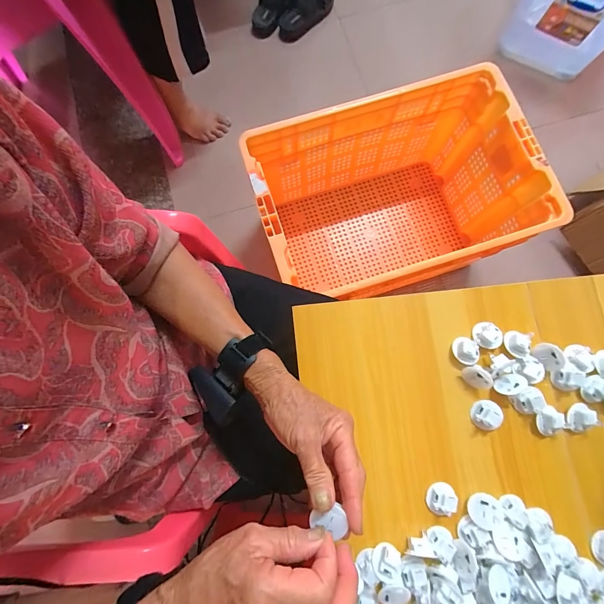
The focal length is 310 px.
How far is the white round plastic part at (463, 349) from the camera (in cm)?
37.0
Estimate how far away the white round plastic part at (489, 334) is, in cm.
37.5
